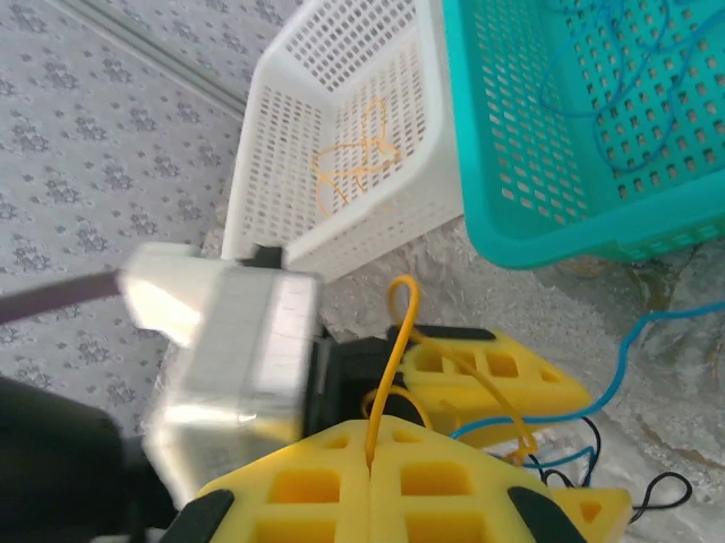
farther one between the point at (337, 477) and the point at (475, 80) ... The point at (475, 80)
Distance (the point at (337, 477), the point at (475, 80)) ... 9.6 inches
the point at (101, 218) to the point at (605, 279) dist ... 29.9 inches
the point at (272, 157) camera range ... 19.8 inches
